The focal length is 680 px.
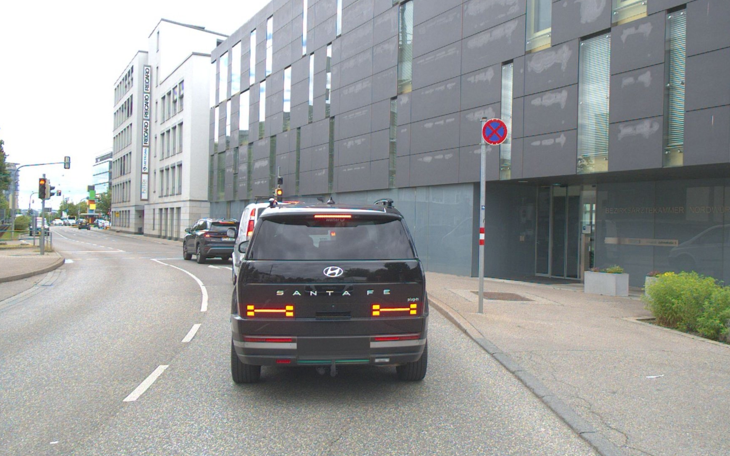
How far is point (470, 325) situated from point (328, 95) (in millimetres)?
22007

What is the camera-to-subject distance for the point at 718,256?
16.8 meters

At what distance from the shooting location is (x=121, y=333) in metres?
9.67

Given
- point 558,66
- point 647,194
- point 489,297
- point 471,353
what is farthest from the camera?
point 647,194

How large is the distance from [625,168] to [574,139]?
180cm

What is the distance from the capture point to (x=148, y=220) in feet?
237

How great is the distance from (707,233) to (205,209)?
4376 cm

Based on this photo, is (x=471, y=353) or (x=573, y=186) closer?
(x=471, y=353)

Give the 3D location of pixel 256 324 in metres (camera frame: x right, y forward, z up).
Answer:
(-0.92, 5.74, -0.78)

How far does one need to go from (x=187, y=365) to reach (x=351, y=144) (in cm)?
2126

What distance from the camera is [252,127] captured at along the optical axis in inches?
1579

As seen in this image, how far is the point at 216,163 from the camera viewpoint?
156 ft

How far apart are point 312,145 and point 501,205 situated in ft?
42.4

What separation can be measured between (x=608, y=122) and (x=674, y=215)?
363 cm

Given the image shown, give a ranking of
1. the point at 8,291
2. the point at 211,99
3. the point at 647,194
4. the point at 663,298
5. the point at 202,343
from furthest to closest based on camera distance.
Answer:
the point at 211,99 → the point at 647,194 → the point at 8,291 → the point at 663,298 → the point at 202,343

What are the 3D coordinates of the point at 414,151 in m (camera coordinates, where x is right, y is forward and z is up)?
(1.74, 23.63, 2.56)

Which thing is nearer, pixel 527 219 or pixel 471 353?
pixel 471 353

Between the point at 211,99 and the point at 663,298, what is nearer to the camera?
the point at 663,298

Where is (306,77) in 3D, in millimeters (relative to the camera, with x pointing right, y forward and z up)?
(-2812, 32655, 6923)

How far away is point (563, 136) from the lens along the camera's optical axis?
17138 millimetres

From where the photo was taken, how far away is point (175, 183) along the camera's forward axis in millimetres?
59516

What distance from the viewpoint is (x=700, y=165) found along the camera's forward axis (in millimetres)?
14000

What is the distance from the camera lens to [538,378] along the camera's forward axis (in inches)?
262
